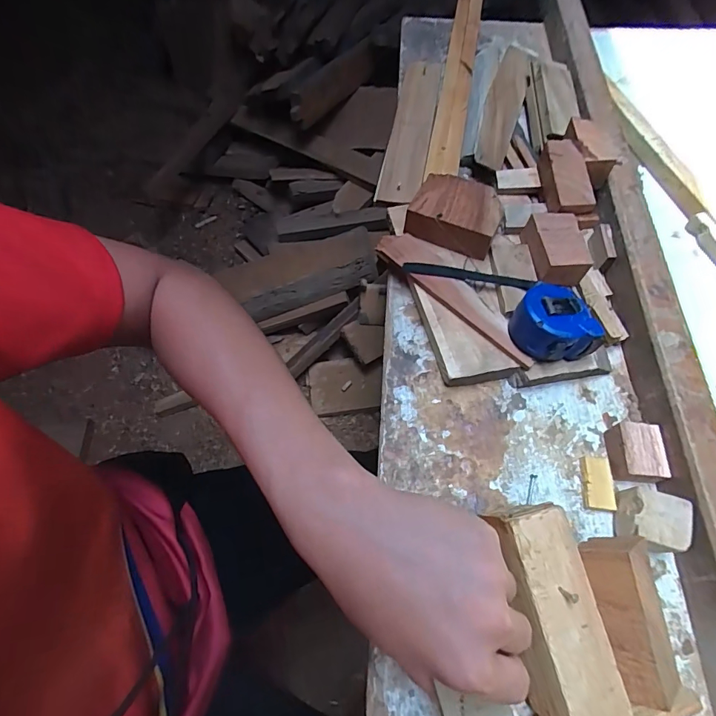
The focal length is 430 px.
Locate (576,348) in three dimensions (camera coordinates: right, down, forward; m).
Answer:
(0.189, -0.008, 0.375)

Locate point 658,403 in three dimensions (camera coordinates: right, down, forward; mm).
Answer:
(258, 39, 370)

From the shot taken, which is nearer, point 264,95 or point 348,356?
point 348,356

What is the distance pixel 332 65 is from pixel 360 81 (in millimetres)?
110

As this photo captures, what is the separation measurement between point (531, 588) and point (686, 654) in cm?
15.3

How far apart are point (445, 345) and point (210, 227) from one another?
1288 mm

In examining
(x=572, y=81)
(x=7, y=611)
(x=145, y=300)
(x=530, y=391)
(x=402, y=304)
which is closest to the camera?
(x=7, y=611)

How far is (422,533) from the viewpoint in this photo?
0.225m

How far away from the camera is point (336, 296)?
3.823 ft

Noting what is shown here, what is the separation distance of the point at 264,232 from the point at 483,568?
129.9 cm

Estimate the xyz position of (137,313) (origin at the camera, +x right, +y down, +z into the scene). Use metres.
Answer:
(-0.158, -0.032, 0.310)

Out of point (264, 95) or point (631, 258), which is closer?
point (631, 258)

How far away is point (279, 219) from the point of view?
1330 mm

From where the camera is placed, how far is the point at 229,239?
56.95 inches

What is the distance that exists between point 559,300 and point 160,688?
46.7cm

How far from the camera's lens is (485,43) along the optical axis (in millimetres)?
651

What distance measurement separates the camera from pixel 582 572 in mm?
276

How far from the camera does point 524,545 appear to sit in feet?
0.892

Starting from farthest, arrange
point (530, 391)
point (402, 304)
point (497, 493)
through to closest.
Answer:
point (402, 304), point (530, 391), point (497, 493)

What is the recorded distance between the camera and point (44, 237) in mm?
261

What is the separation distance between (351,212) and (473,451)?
102.4 centimetres

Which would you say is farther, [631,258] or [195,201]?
[195,201]

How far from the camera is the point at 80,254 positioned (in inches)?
10.86
